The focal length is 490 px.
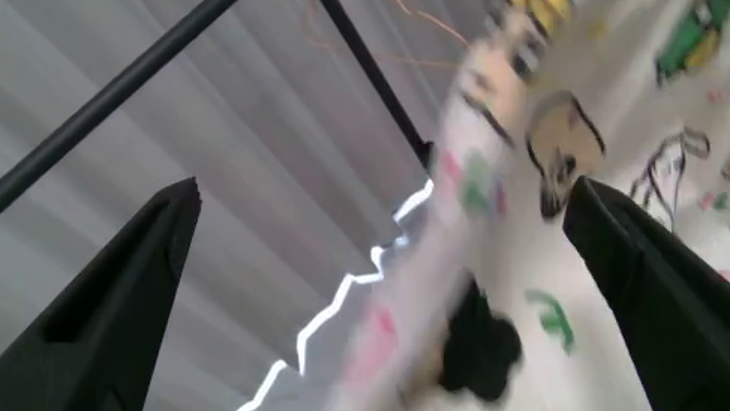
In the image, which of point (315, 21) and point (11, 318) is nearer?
point (11, 318)

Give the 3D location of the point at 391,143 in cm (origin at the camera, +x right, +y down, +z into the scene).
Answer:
(9.2, -22.0, 174.2)

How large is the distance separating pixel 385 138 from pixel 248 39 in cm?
59.9

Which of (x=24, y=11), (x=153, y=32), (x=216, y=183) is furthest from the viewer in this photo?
(x=216, y=183)

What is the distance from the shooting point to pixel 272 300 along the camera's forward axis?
1.592 m

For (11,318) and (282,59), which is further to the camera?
(282,59)

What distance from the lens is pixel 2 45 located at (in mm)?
999

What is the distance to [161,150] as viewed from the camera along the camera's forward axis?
126.2cm

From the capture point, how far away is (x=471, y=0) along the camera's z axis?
1.856 meters

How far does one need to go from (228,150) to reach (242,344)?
0.632 meters

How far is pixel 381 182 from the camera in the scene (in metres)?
1.738

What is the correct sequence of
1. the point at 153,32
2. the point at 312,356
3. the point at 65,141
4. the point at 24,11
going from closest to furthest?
the point at 65,141 → the point at 24,11 → the point at 153,32 → the point at 312,356

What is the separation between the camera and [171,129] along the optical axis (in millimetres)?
1264

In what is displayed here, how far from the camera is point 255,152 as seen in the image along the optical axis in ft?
4.656

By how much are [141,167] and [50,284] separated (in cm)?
36.4

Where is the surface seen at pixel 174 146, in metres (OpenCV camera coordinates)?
(-0.511, -0.158, 1.279)

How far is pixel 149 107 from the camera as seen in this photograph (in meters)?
1.218

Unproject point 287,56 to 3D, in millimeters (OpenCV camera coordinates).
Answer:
(-229, -432, 1403)

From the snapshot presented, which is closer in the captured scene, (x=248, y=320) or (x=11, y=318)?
(x=11, y=318)

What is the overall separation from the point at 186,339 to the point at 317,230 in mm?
527

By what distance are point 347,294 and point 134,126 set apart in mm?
910

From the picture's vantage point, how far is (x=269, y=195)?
4.867 feet

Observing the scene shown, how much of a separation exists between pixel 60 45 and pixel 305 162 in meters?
0.714
